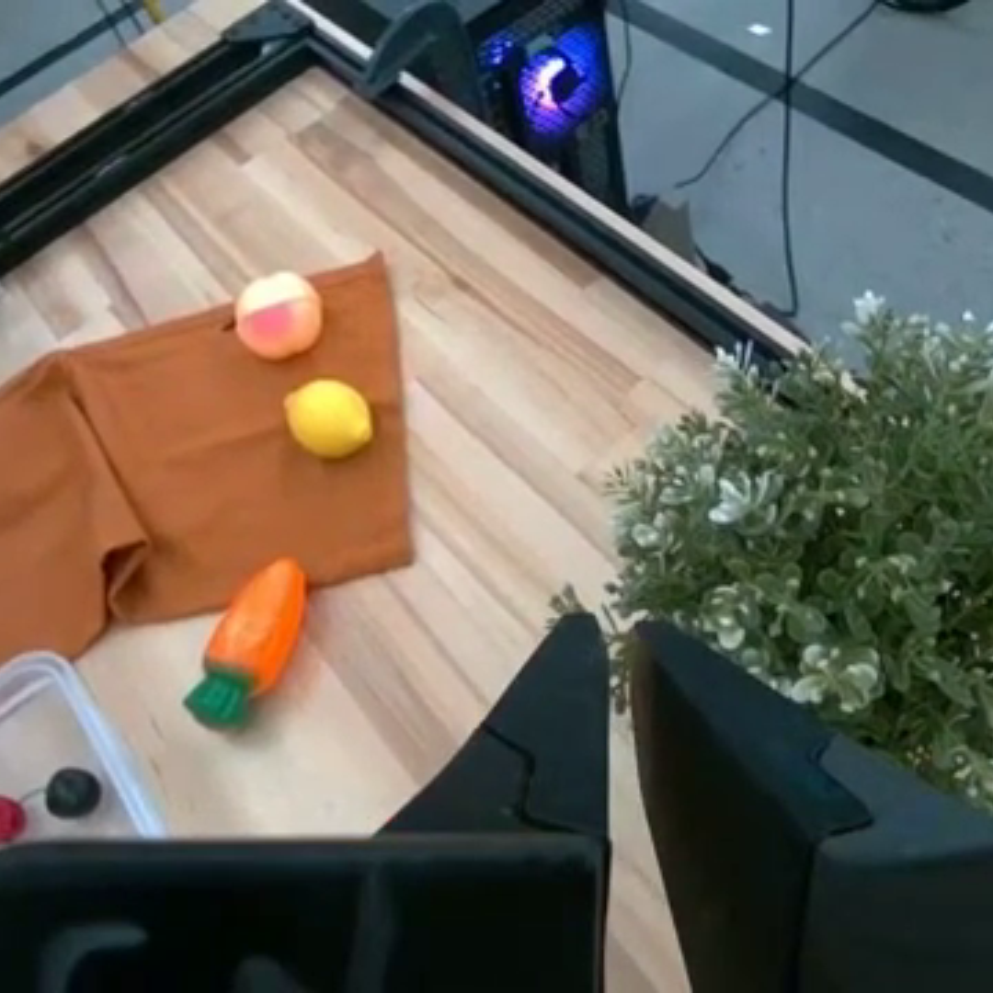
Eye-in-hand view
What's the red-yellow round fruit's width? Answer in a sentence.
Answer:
The physical width of the red-yellow round fruit comes out to 51 millimetres.
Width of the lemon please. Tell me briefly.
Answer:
Edge to edge, the lemon spans 45 millimetres.
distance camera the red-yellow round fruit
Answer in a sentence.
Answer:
The distance between the lens and the red-yellow round fruit is 548 millimetres.
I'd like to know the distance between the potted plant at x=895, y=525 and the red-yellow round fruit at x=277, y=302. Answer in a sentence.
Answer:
The red-yellow round fruit at x=277, y=302 lies at a distance from the potted plant at x=895, y=525 of about 413 millimetres.
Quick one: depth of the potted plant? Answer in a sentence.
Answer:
From the lens, the potted plant is about 243 millimetres away.
